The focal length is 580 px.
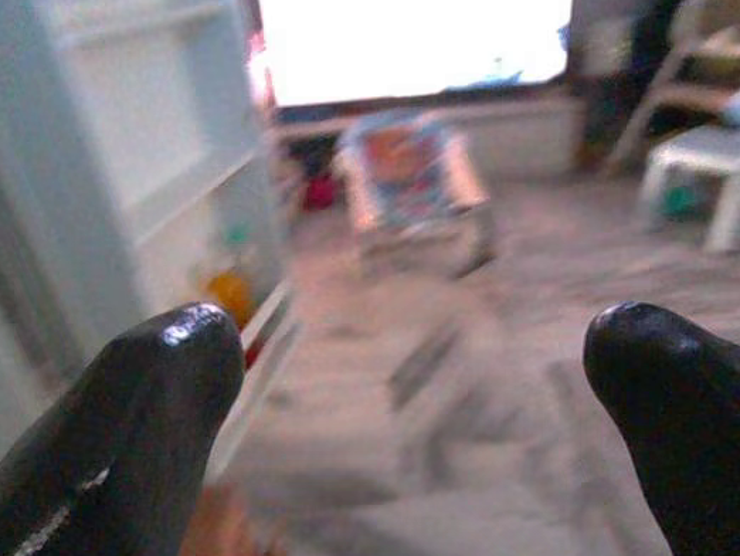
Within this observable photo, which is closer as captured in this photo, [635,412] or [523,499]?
[635,412]

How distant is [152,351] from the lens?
0.075 meters

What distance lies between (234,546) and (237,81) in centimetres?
64.5

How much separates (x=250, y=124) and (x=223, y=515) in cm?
55.5

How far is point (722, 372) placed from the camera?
0.233 feet

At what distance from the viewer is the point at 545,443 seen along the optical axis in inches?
42.77

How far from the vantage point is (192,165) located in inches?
31.70

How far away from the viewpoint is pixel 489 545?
907 millimetres

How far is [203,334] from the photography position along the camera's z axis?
8.4 centimetres

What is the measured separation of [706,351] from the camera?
75 mm

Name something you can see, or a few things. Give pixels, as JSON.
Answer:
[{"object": "bright window", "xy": [407, 24]}]

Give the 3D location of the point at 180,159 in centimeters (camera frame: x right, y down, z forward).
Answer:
(-25.4, -15.9, 78.6)

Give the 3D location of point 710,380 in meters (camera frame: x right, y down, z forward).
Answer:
(0.043, 0.013, 0.071)

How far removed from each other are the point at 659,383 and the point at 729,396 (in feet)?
0.041

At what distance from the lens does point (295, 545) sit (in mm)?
933

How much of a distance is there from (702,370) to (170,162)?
776 millimetres

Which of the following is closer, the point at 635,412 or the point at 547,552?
the point at 635,412
